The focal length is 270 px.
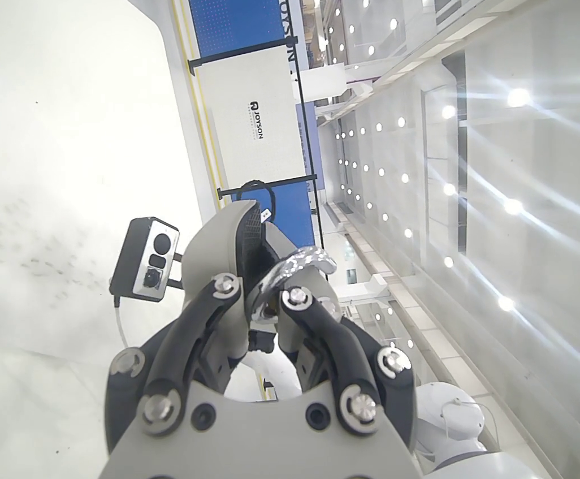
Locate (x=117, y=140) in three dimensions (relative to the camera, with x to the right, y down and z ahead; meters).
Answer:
(-0.250, -0.143, 0.364)

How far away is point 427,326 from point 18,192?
830.4 centimetres

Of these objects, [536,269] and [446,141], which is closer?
[536,269]

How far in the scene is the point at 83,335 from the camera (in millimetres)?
275

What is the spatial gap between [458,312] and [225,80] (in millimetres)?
6925

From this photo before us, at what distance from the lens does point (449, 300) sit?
6.779m

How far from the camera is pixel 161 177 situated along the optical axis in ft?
1.624

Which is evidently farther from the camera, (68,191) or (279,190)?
(279,190)

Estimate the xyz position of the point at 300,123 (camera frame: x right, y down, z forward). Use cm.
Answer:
(11.4, -124.1, 287.0)

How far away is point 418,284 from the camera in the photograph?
24.983 feet

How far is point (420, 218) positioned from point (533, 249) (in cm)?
256.4

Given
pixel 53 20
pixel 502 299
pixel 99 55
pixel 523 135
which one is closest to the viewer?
pixel 53 20

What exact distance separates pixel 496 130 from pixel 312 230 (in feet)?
13.991

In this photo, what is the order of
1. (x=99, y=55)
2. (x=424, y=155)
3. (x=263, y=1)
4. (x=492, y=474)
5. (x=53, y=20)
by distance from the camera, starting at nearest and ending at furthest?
(x=53, y=20), (x=99, y=55), (x=492, y=474), (x=263, y=1), (x=424, y=155)

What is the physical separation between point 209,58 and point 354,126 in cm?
686.0

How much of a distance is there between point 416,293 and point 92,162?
845.2 centimetres

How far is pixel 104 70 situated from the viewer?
0.343 m

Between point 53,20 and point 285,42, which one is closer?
point 53,20

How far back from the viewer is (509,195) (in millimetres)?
4984

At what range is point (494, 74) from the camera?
4.621 meters

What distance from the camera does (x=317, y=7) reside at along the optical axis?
7.389 metres

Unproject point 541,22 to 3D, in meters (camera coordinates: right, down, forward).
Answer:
(3.711, -3.167, 3.688)

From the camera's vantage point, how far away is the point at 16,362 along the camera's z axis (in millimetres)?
200
